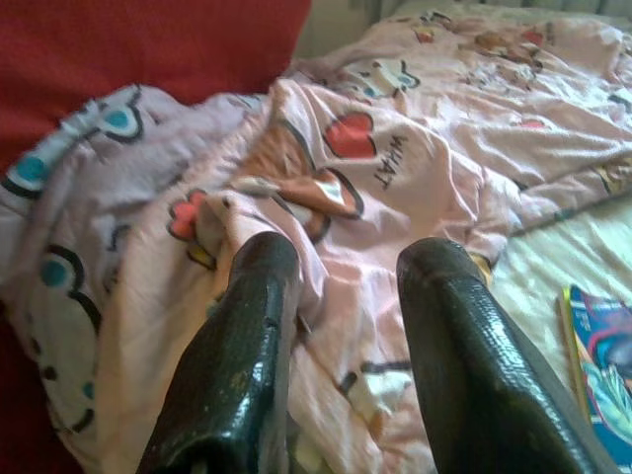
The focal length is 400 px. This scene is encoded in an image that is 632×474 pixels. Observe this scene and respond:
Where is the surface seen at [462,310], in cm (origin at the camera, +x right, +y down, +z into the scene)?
(2.4, 1.2, 6.6)

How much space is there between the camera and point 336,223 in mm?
442

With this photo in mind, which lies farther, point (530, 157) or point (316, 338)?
point (530, 157)

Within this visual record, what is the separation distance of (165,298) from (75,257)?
131 mm

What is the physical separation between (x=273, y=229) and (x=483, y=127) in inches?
15.41

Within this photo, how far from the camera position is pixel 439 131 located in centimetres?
55.3

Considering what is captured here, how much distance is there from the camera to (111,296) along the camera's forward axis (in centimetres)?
36.3

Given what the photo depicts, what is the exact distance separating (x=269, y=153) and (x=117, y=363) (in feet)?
0.839

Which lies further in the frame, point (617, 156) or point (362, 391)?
point (617, 156)

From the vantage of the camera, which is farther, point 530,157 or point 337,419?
point 530,157

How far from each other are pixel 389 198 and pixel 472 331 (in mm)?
430

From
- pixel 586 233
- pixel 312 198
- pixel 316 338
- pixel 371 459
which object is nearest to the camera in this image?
pixel 371 459

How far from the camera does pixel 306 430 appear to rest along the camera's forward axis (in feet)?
1.105

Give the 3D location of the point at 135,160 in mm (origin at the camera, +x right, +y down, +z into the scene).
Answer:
(-198, -84, 444)

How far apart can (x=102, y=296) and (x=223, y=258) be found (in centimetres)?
15.6

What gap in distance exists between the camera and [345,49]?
92.3 cm

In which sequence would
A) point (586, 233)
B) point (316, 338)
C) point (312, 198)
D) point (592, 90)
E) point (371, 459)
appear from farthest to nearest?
point (592, 90), point (586, 233), point (312, 198), point (316, 338), point (371, 459)

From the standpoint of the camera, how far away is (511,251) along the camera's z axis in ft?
1.569

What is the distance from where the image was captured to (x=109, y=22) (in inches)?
17.01

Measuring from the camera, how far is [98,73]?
1.505ft

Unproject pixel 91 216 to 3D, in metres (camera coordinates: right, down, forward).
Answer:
(-0.228, -0.020, 0.409)

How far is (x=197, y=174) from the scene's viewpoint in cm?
40.9

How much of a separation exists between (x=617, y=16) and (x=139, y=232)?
155.8 cm
